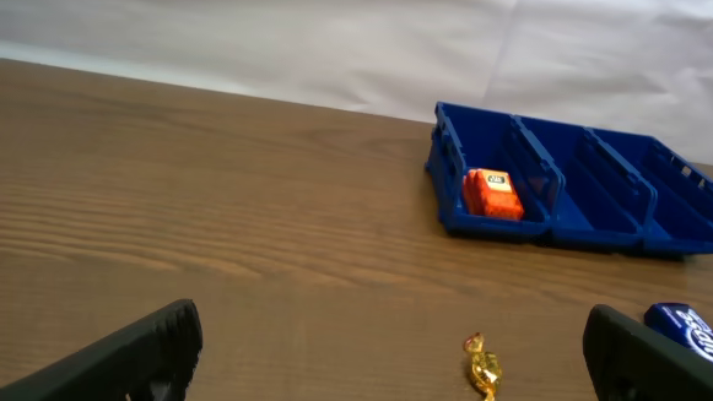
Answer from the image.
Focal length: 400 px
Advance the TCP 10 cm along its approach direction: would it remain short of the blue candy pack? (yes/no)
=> yes
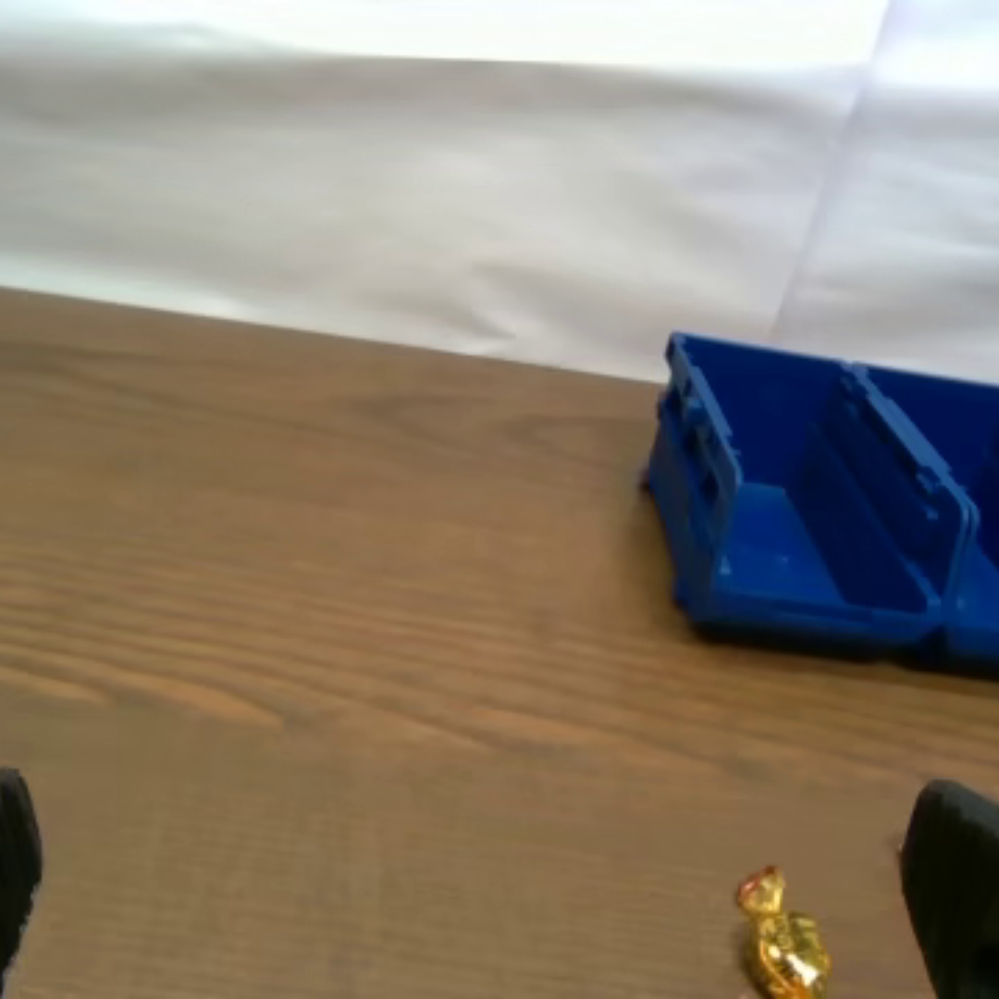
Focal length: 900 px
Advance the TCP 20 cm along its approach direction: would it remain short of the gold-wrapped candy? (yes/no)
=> no
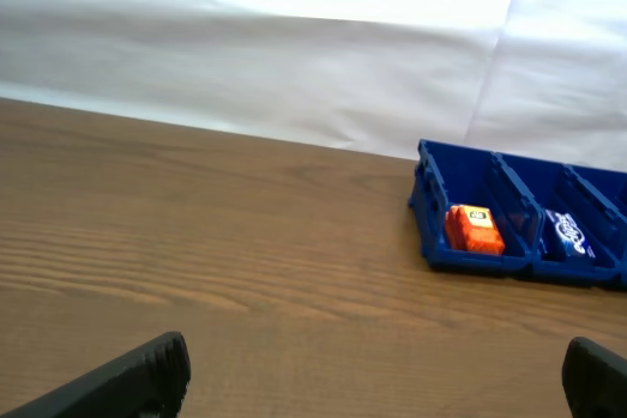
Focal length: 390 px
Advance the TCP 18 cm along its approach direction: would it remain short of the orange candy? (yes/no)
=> yes
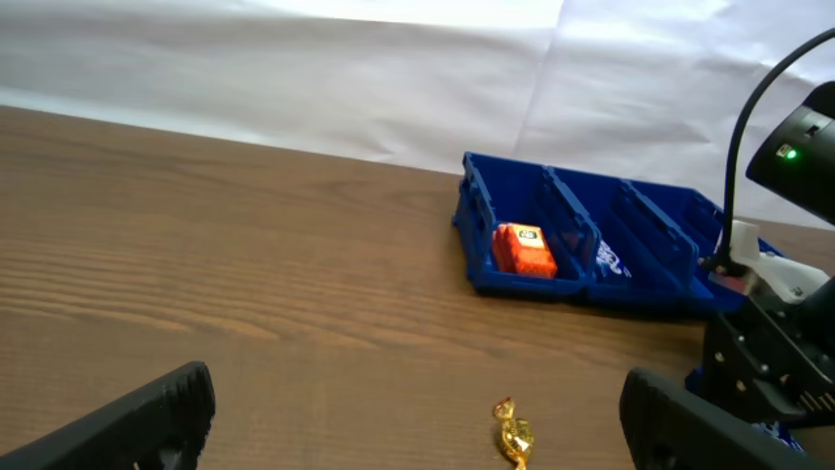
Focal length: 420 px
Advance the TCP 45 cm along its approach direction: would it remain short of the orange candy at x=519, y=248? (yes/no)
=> no
